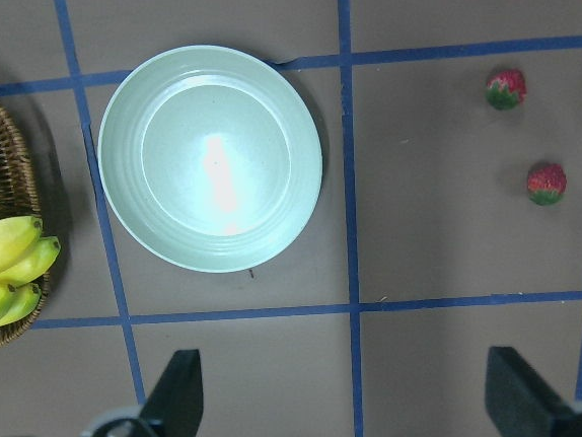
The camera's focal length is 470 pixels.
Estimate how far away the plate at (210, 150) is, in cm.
40.9
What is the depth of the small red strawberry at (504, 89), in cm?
38.1
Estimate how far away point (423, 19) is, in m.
0.398
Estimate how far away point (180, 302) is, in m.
0.485
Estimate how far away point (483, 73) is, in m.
0.411
